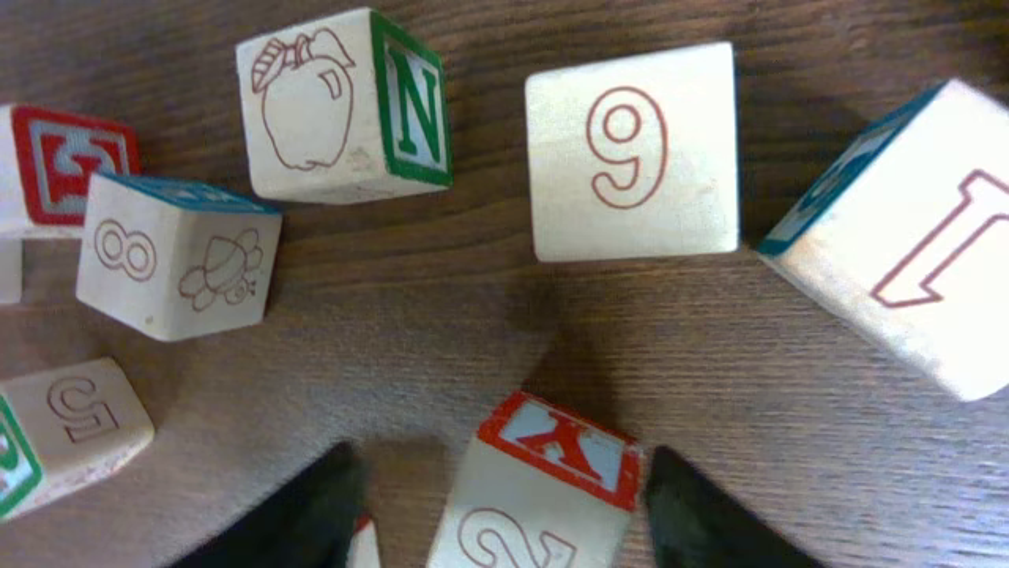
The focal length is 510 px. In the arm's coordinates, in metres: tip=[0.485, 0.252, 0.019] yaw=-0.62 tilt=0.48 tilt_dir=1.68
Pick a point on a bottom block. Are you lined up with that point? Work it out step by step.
Bottom block: pixel (74, 423)
Spot straight below the gripper: (498, 470)
Error right in the picture ≈ -0.128 m
Error up in the picture ≈ -0.009 m, ignoring height (the point only appears above the landing spot because of the viewpoint)
Picture right, in the arm's axes = (cos(yaw), sin(yaw)) = (cos(-0.62), sin(-0.62)) = (0.814, -0.581)
Picture up, in the arm's axes = (-sin(yaw), cos(yaw)) = (0.581, 0.814)
Move = error right × picture right + error up × picture up = -0.128 × (0.814, -0.581) + (-0.009) × (0.581, 0.814) = (-0.109, 0.067) m
Target = tip + move = (0.485, 0.252) + (-0.109, 0.067) = (0.376, 0.319) m
Distance to move = √((-0.109)² + 0.067²) = 0.128 m
Lined up (within 0.02 m)? 0.128 ≥ 0.02, so no
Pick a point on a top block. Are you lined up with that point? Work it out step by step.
Top block: pixel (341, 79)
Spot straight below the gripper: (498, 470)
Error right in the picture ≈ -0.029 m
Error up in the picture ≈ 0.071 m
Picture right, in the arm's axes = (cos(yaw), sin(yaw)) = (cos(-0.62), sin(-0.62)) = (0.814, -0.581)
Picture up, in the arm's axes = (-sin(yaw), cos(yaw)) = (0.581, 0.814)
Move = error right × picture right + error up × picture up = -0.029 × (0.814, -0.581) + 0.071 × (0.581, 0.814) = (0.018, 0.075) m
Target = tip + move = (0.485, 0.252) + (0.018, 0.075) = (0.503, 0.327) m
Distance to move = √(0.018² + 0.075²) = 0.077 m
Lined up (within 0.02 m)? 0.077 ≥ 0.02, so no
